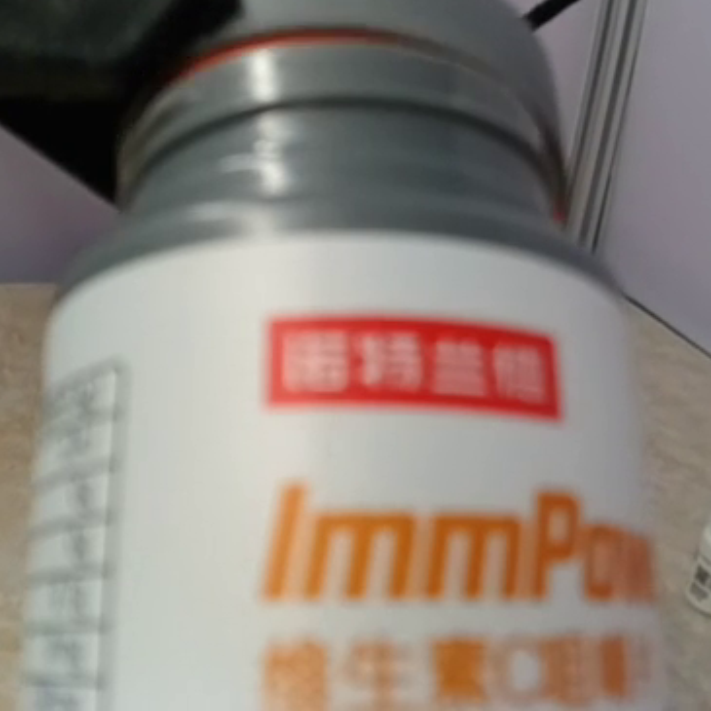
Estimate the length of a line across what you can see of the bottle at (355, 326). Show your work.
Actual size ≈ 4.4 cm
Edge pixels: (49, 326), (624, 326)
Size in pixels = 624 - 49 = 575 px
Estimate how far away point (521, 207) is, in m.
0.077
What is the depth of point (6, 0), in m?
0.119
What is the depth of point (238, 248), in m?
0.065
